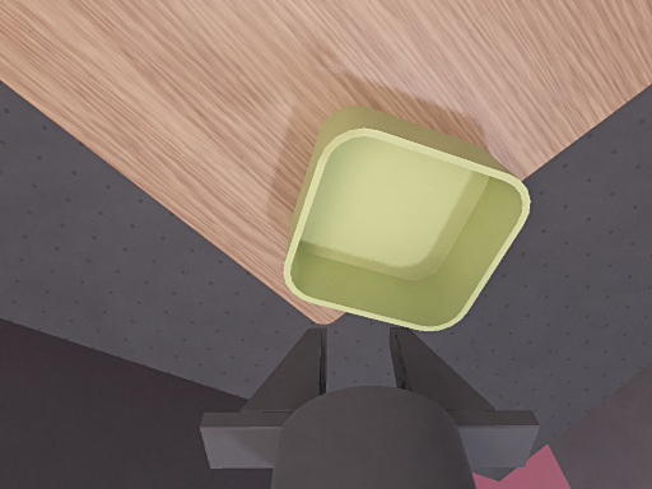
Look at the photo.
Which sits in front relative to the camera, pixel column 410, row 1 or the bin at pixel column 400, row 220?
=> pixel column 410, row 1
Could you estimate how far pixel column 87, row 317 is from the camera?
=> 39.4 cm
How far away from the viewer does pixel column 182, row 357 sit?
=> 42.2 cm
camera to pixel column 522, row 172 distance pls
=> 32.2 cm
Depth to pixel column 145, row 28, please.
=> 26.9 cm
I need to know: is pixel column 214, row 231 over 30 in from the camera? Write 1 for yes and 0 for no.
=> 0
